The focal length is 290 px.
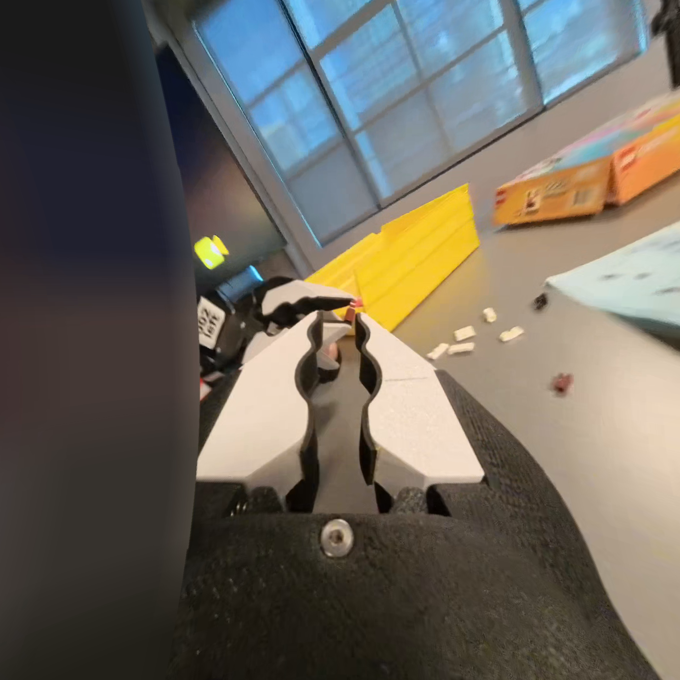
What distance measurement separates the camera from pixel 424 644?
0.129ft

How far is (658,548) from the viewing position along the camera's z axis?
0.103 metres

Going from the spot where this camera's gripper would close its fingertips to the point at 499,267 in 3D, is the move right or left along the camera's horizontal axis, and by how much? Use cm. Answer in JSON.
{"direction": "right", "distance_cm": 21.0}

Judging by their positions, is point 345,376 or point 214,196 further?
point 214,196

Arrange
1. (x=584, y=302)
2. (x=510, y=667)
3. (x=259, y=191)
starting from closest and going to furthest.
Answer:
(x=510, y=667), (x=584, y=302), (x=259, y=191)

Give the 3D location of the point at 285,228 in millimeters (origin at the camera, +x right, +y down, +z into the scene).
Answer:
(-553, -1138, 2923)

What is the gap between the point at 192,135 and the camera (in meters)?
1.370

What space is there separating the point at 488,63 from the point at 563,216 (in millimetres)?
3051

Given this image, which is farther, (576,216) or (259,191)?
(259,191)

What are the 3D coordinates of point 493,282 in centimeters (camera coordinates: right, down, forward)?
(18.9, -7.1, 35.0)

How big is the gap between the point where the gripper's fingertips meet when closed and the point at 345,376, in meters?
0.208

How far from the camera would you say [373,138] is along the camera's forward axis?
2632mm

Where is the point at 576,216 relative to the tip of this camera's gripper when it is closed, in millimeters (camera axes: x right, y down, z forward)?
(317, -152, 229)

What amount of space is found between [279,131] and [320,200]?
69.3 centimetres

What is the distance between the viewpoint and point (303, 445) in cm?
7.1

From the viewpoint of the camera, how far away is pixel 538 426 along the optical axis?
0.165 meters

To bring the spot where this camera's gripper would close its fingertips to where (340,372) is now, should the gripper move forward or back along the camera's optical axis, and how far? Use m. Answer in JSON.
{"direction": "forward", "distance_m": 0.215}

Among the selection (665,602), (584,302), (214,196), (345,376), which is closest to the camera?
(665,602)

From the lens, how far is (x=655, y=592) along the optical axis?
95 millimetres

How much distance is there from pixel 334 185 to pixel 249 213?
1.629 metres

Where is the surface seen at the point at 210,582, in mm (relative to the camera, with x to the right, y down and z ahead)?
(-20, 38, 45)

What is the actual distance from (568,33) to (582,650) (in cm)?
374.1

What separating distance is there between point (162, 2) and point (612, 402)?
378.2 centimetres

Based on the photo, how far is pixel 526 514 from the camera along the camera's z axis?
5.7 centimetres

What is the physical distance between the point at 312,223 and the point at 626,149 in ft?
9.485

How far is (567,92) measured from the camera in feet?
7.658

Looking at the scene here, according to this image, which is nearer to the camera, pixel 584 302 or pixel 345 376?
pixel 584 302
